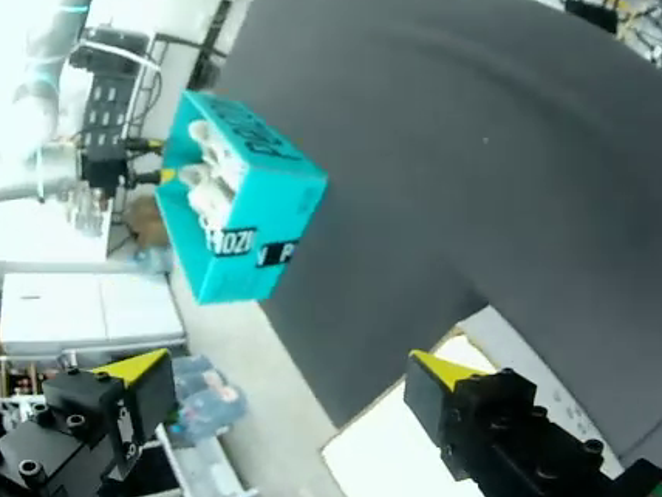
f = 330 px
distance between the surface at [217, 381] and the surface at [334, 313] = 7.0 ft
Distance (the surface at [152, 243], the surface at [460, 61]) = 11.2 ft
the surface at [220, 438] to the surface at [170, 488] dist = 2.5 ft
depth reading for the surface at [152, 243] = 10.1 ft
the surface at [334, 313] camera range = 1.7 ft
